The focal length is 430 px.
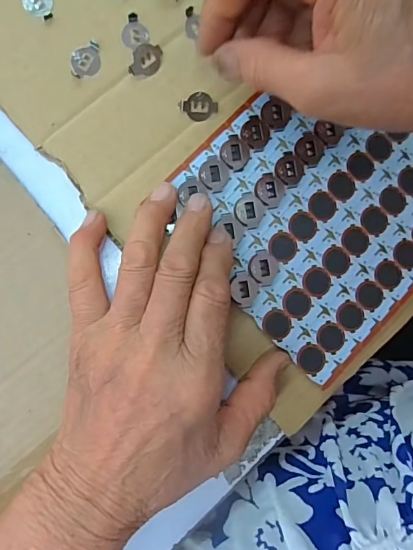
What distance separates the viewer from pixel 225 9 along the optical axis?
20.2 centimetres

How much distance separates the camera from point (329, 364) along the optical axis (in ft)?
0.860

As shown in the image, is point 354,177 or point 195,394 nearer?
point 195,394

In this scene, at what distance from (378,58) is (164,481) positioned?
20.6cm

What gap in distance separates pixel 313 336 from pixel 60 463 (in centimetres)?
15.7

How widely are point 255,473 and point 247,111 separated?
0.225m

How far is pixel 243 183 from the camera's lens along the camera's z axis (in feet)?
0.848

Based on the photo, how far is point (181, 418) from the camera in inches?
7.43

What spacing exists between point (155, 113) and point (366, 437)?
240 mm

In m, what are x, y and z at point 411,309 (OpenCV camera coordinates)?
(0.129, 0.022, 0.274)

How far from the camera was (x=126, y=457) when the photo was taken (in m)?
0.194

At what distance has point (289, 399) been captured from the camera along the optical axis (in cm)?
26.0

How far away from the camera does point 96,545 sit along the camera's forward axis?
19.3cm

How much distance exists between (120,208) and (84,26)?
4.24 inches

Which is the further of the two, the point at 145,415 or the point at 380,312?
the point at 380,312

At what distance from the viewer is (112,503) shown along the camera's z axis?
19.6 cm

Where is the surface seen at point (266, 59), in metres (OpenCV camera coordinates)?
(0.028, -0.100, 0.202)

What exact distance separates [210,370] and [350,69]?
14.1 cm

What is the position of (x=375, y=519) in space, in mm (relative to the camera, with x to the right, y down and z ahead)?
(87, 126, 220)

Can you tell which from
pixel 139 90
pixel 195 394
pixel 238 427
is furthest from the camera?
pixel 139 90

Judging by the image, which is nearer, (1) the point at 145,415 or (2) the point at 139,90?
(1) the point at 145,415

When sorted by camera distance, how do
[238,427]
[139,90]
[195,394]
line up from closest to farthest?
1. [195,394]
2. [238,427]
3. [139,90]

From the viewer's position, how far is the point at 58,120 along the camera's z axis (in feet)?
0.802
